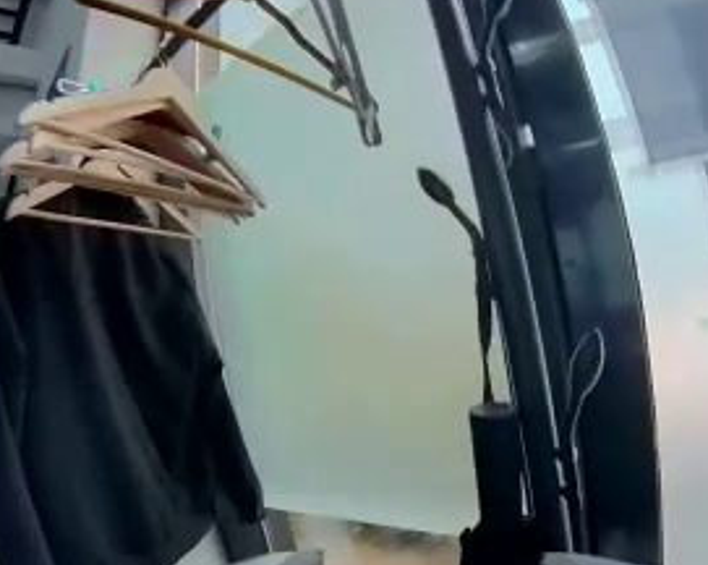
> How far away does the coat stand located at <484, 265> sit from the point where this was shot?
250 mm
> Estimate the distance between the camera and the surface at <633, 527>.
388 mm
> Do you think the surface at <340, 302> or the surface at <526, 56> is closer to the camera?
the surface at <526, 56>
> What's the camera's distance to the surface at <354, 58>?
456 mm
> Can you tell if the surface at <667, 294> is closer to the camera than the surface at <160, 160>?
yes
